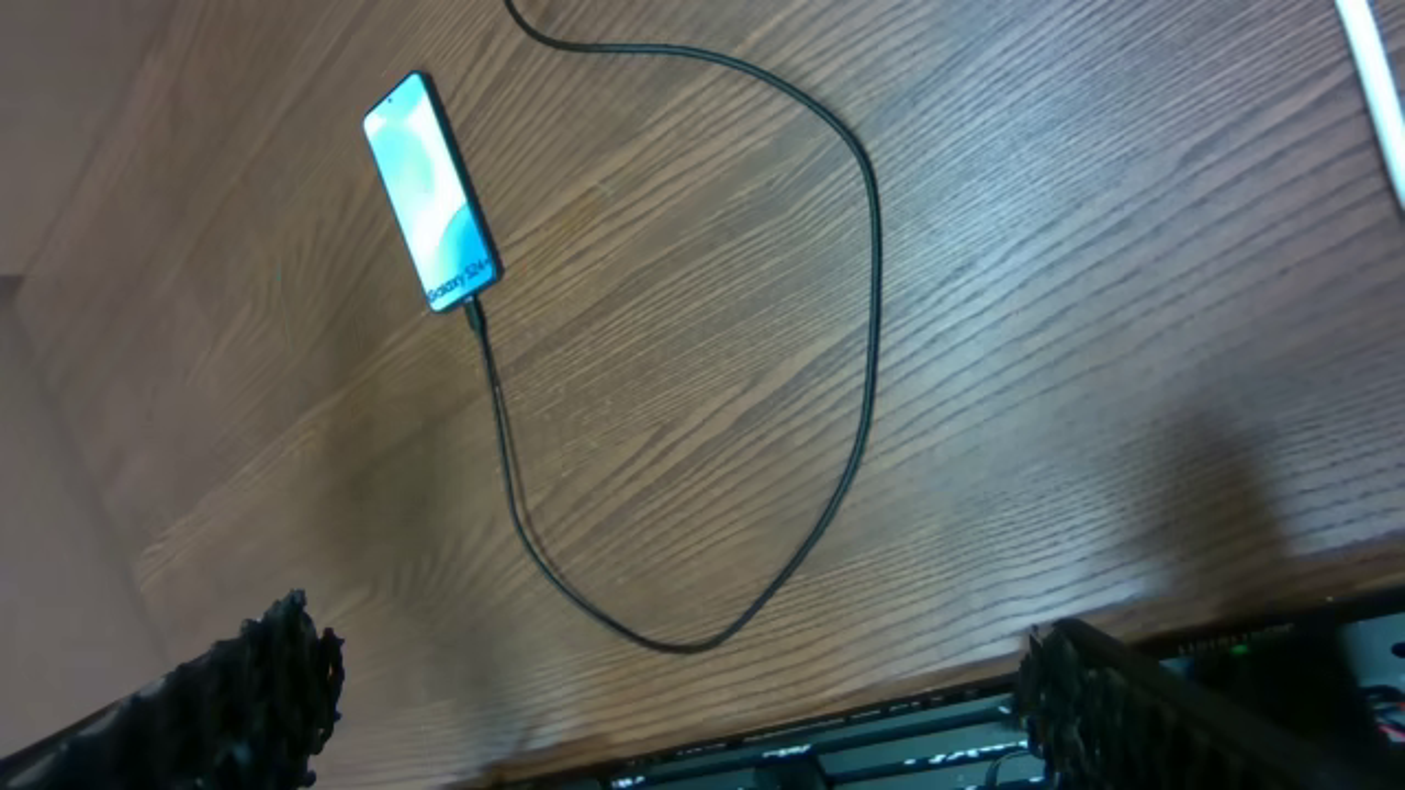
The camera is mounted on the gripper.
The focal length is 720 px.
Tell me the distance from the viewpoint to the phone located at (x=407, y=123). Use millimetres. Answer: 505 millimetres
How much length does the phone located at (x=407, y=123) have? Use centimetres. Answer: 15.7 centimetres
